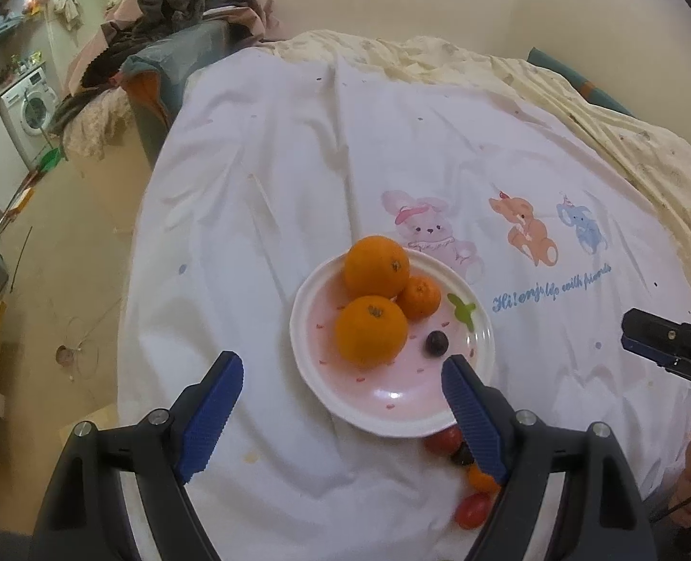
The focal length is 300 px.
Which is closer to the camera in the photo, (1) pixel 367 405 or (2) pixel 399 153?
(1) pixel 367 405

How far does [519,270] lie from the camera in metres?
0.33

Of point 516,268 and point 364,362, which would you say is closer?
point 364,362

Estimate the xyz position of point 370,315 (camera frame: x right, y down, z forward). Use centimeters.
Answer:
(2.0, 2.8, 23.5)

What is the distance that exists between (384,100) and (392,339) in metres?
0.52

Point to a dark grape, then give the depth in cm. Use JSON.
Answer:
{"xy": [436, 344], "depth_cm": 27.0}

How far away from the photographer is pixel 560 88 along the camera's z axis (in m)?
0.72

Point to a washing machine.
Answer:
(28, 106)

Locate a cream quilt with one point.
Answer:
[602, 115]

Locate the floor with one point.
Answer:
[76,258]

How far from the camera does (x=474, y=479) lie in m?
0.19

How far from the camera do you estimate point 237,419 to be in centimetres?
20.2

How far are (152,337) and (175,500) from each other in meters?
0.23

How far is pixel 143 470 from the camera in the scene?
0.05m

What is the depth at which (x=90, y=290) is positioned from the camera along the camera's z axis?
0.77m

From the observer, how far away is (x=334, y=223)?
13.34 inches

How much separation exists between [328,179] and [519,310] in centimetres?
29.1

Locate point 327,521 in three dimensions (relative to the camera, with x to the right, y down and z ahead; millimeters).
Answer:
(-13, 186, 170)

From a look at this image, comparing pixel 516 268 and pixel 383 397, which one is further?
pixel 516 268

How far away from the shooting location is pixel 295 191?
356 millimetres

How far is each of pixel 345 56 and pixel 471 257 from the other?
0.69m
